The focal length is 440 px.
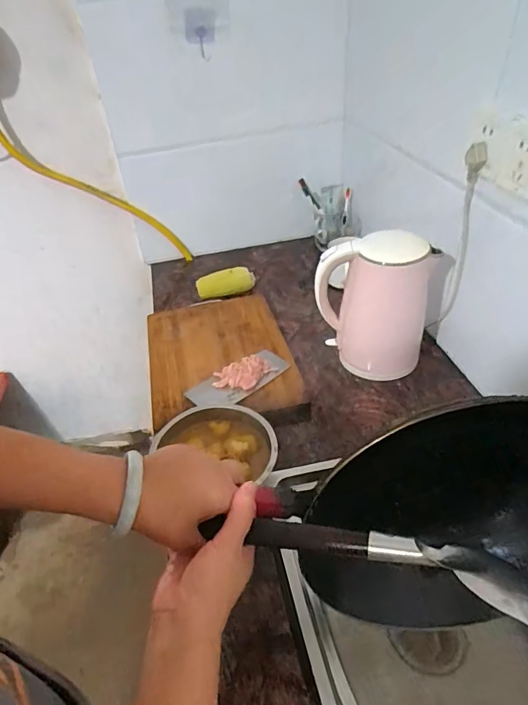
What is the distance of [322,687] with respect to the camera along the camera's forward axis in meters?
0.483

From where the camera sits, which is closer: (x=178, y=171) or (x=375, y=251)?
(x=375, y=251)

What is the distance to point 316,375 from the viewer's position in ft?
2.988

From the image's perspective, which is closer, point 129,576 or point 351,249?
point 351,249

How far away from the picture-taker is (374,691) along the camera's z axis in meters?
0.636

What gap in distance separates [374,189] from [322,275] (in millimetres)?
544

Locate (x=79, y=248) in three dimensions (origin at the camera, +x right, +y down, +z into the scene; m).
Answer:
(-0.554, -0.307, 1.301)

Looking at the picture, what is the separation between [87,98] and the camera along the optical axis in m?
1.083

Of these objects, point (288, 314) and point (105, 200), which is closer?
point (288, 314)

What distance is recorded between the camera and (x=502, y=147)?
2.128 feet

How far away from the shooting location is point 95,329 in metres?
1.485

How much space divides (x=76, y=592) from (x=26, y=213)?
1.271 m

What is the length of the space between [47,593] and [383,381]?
1.371m

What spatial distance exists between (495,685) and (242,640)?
0.367 m

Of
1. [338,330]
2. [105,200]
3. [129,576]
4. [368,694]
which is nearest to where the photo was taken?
[368,694]

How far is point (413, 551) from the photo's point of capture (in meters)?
0.360

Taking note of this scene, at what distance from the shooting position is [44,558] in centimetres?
149.4

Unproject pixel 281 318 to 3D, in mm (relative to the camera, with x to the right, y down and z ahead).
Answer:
(35, -78, 1069)

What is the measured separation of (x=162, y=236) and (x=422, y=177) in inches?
27.68

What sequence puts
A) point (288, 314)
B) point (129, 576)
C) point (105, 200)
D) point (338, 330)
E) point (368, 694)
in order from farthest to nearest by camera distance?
1. point (129, 576)
2. point (105, 200)
3. point (288, 314)
4. point (338, 330)
5. point (368, 694)

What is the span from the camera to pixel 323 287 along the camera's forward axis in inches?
31.60

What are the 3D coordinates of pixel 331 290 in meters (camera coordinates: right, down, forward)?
(0.152, -0.143, 1.077)

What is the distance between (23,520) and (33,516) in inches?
1.29
